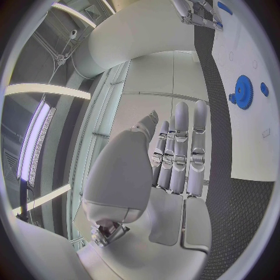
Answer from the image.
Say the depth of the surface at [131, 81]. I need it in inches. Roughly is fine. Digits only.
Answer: 53
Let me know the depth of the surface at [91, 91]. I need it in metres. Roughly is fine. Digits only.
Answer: 1.60
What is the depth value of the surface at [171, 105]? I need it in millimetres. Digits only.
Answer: 1056
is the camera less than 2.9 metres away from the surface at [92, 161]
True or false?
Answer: True
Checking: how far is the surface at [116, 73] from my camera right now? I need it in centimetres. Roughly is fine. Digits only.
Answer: 216
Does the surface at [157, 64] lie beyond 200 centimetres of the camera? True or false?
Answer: False
